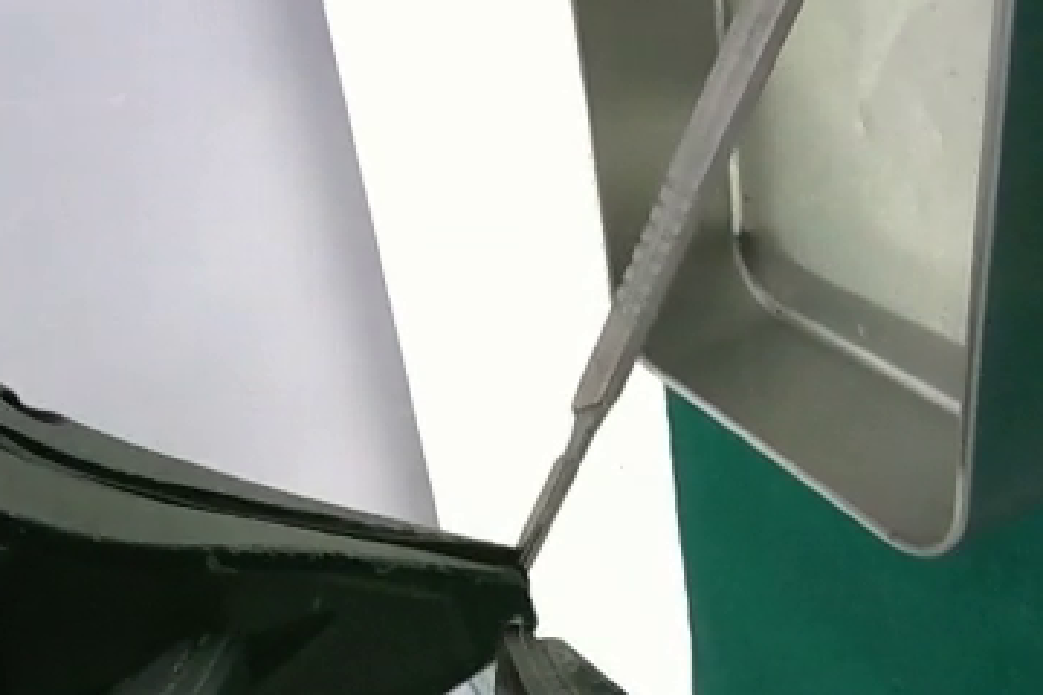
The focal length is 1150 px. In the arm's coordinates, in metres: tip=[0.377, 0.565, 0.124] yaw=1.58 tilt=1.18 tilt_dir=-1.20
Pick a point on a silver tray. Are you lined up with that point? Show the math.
Silver tray: at (911, 302)
Spot straight below the gripper: (1006, 359)
Offset right in the picture ~ -0.016 m
Offset up in the picture ~ -0.010 m, ignoring height (the point only appears above the landing spot because of the viewpoint)
Picture right, in the arm's axes = (cos(yaw), sin(yaw)) = (cos(1.58), sin(1.58)) = (-0.009, 1.000)
Picture up, in the arm's axes = (-sin(yaw), cos(yaw)) = (-1.000, -0.009)
Move = offset right * picture right + offset up * picture up = -0.016 * (-0.009, 1.000) + (-0.010) * (-1.000, -0.009) = (0.010, -0.016) m
Target = tip + move = (0.377, 0.565) + (0.010, -0.016) = (0.387, 0.549) m
Distance to move = sqrt(0.010**2 + (-0.016)**2) = 0.019 m
Lined up (within 0.02 m)? 0.019 < 0.02, so yes
